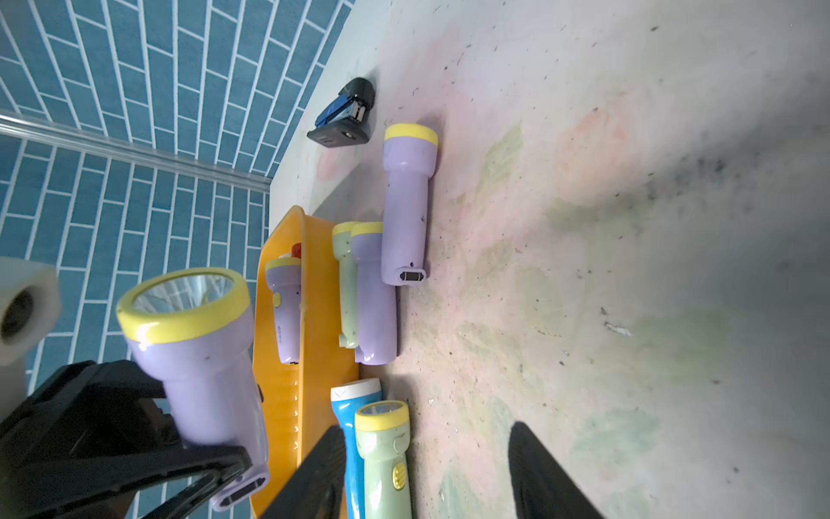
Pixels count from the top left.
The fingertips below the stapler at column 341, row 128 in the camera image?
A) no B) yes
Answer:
B)
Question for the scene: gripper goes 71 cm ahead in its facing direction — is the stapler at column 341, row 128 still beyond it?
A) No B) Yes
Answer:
A)
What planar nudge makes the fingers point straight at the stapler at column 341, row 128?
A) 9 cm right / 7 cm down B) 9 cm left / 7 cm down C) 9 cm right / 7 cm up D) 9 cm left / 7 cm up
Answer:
D)
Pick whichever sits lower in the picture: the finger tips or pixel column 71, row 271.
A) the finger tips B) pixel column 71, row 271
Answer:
A)
